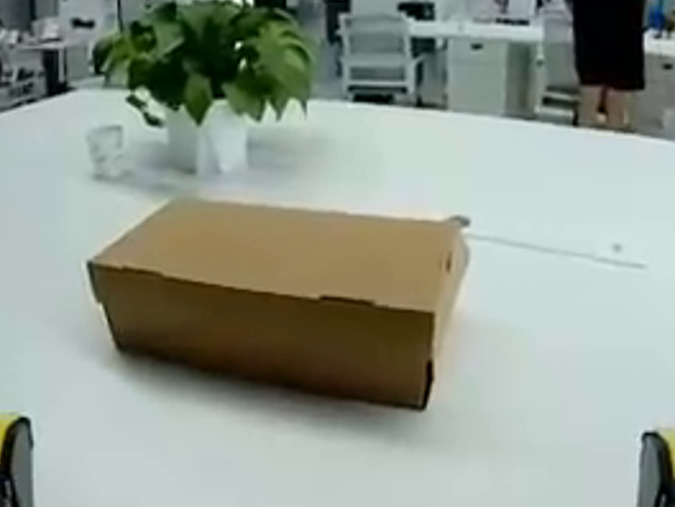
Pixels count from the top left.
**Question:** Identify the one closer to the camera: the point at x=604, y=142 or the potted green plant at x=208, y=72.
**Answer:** potted green plant at x=208, y=72

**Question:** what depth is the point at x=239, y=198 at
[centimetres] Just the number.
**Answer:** 80.3

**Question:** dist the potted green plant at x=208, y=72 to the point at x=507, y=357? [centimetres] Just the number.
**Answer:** 62.0

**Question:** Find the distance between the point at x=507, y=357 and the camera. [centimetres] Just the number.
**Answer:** 45.3

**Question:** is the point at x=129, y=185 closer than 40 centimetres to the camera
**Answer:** No.

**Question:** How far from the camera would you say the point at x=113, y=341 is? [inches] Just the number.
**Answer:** 19.0

